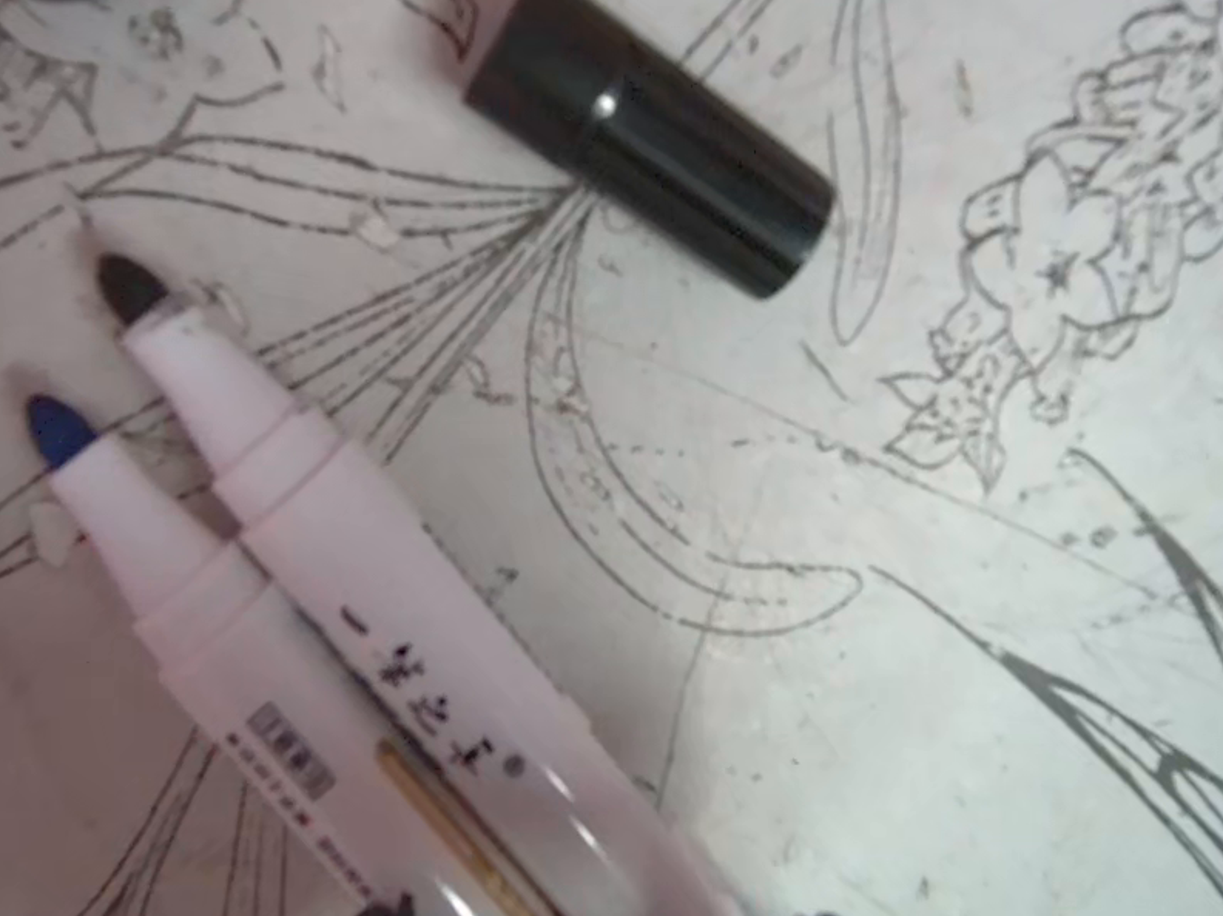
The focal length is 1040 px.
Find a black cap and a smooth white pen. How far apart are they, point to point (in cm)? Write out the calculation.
Black cap: at (580, 85), depth ≈ 9.1 cm
Smooth white pen: at (261, 690), depth ≈ 9.5 cm
Difference in the image plane ≈ 5.8 cm
Depth difference = 9.5 - 9.1 = 0.4 cm
Distance = √(difference in the image plane² + depth difference²) = √(5.8² + 0.4²) = 5.8 cm
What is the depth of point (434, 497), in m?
0.11
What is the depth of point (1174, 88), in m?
0.11
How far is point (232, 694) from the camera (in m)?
0.09
